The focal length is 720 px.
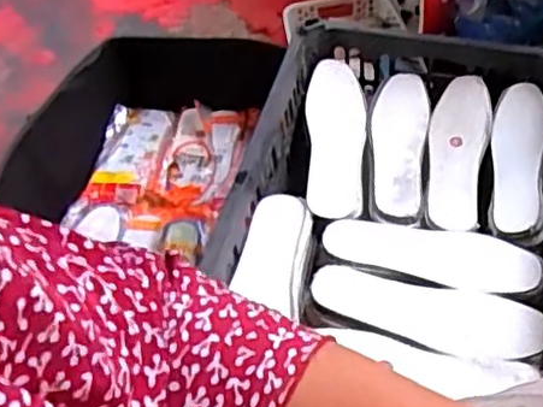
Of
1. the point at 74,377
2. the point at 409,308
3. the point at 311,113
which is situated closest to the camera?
the point at 74,377

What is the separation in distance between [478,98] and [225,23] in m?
0.638

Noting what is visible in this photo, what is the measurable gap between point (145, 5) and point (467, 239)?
97.1cm

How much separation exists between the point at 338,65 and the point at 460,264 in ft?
1.069

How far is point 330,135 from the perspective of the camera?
0.859 metres

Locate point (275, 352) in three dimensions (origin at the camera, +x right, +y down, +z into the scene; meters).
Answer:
(0.003, 0.062, 0.315)

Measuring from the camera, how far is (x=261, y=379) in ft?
1.006

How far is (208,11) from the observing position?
140.0 centimetres

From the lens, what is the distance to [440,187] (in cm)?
80.6

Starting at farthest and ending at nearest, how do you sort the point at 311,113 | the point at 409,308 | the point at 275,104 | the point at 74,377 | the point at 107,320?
1. the point at 311,113
2. the point at 275,104
3. the point at 409,308
4. the point at 107,320
5. the point at 74,377

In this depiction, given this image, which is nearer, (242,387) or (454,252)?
(242,387)

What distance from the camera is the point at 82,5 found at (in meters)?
1.502

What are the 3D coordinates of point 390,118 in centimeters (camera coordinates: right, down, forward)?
(14.7, -10.5, 87.2)

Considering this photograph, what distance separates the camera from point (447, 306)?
707 millimetres

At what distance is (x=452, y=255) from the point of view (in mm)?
729

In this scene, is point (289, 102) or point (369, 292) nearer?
point (369, 292)

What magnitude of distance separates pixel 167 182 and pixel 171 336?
30.14 inches

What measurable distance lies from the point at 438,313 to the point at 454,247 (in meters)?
0.074

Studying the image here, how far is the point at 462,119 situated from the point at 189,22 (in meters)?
0.725

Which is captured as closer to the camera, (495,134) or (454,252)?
(454,252)

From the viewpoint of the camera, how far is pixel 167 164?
1092 mm

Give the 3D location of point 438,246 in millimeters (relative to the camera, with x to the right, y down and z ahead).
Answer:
(176, 45, 743)

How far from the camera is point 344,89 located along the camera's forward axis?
35.28 inches
